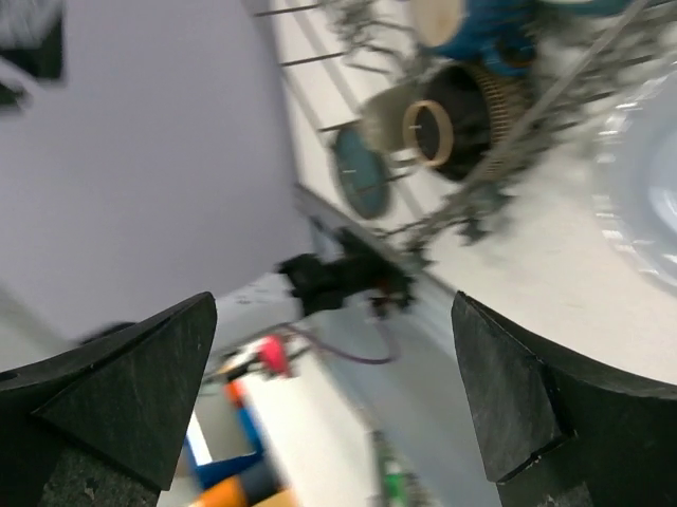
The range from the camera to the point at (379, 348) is 84 centimeters.
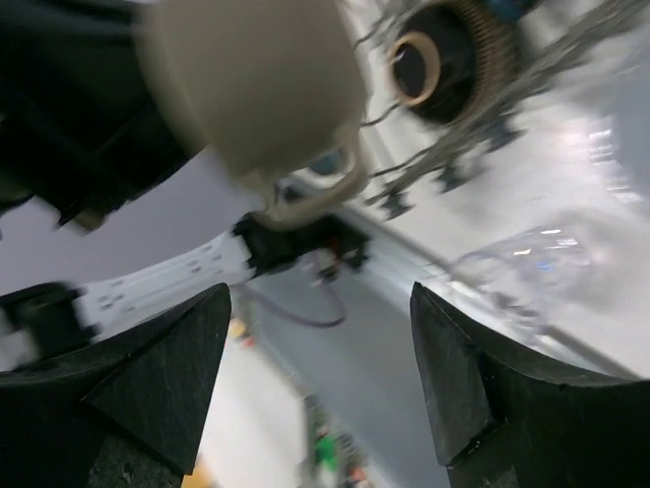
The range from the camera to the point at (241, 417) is 275 centimeters.
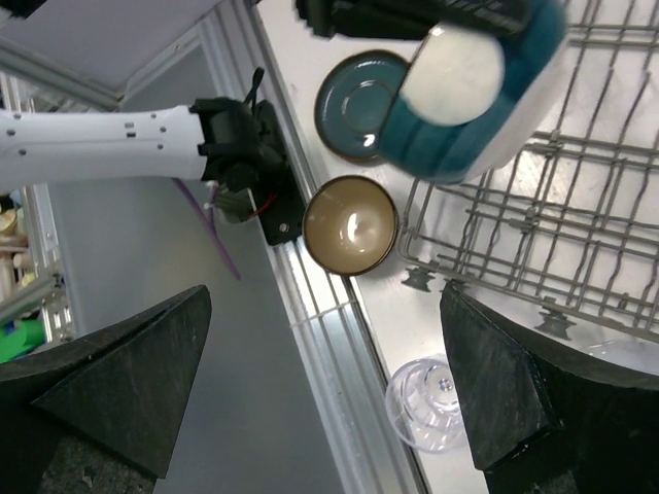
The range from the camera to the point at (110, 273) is 68 centimeters.
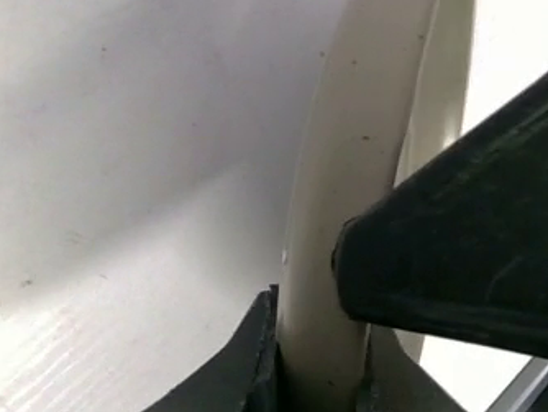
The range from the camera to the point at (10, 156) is 16 centimeters.
